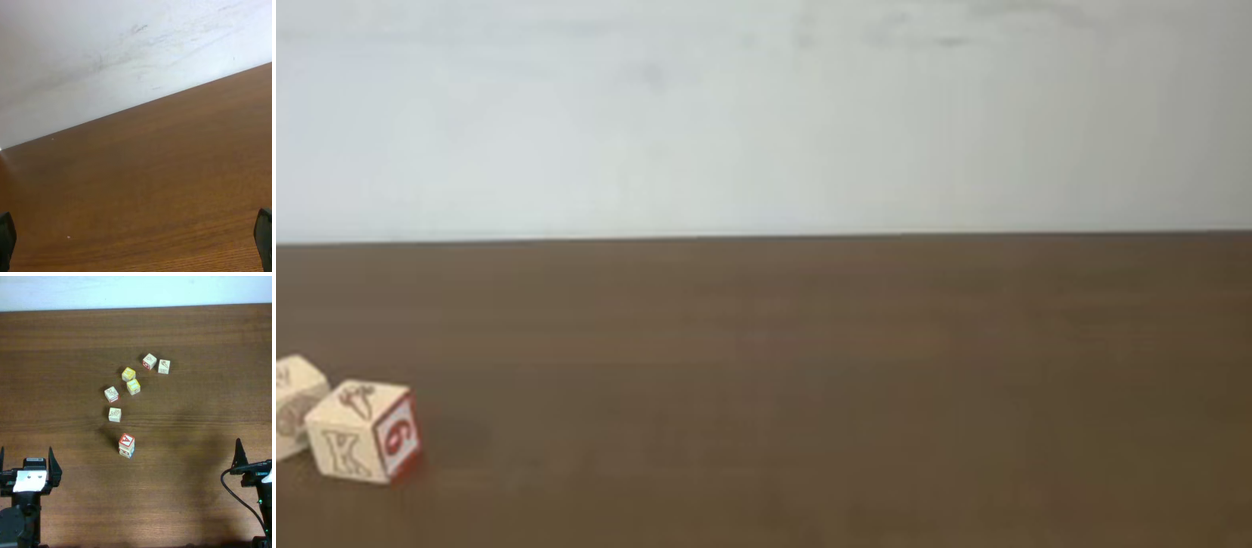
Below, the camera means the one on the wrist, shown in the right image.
<question>Is the cubes at [366, 434] small enough across to fit a 20 mm opening?
A: No
B: Yes</question>
<answer>A</answer>
<question>How far from the camera would you say the cubes at [366, 434] is?
A: 601 mm
B: 407 mm</question>
<answer>B</answer>
